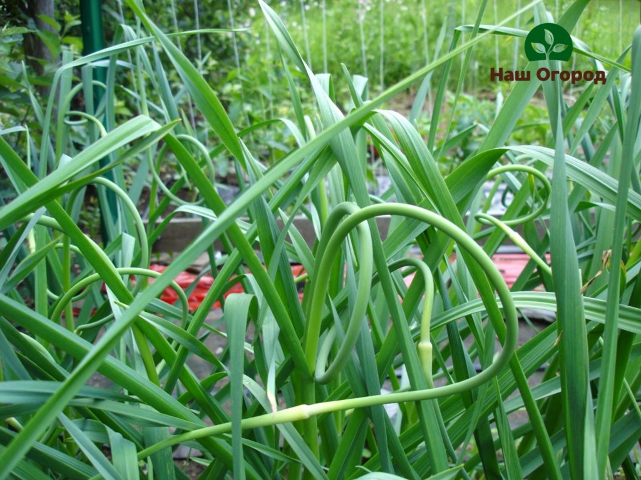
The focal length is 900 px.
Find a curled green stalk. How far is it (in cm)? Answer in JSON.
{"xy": [397, 395], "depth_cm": 46.9}
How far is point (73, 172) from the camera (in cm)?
44.7
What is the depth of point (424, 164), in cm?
52.6
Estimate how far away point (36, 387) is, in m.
0.468
